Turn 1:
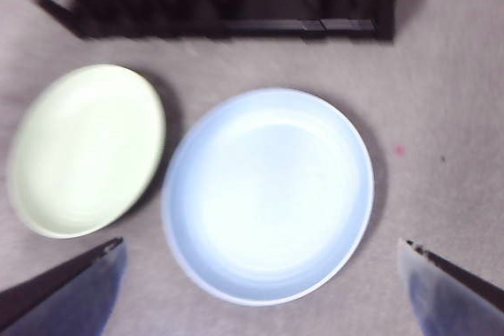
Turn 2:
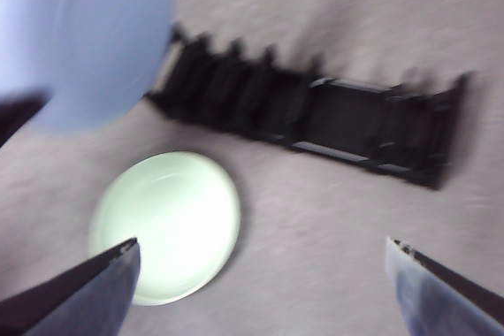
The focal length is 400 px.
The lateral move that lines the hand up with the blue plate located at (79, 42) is 13.7 centimeters to the left.
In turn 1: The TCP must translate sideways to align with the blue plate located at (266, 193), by 0.4 centimeters to the left.
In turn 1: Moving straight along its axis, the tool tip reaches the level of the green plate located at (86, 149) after 33.0 centimeters.
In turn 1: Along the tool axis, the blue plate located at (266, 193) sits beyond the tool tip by 23.5 centimeters.
